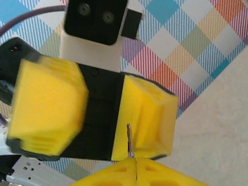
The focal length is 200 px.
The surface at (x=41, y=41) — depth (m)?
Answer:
About 0.676 m from the camera.
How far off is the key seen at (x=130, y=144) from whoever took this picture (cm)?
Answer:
It's roughly 10.5 cm from the lens.
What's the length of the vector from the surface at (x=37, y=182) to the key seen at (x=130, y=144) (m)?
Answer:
I'd say 0.419 m.
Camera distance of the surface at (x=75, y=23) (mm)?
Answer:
Approximately 151 mm.
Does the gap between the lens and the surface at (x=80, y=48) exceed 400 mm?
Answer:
Nope
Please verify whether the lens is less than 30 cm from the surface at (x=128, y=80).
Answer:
Yep
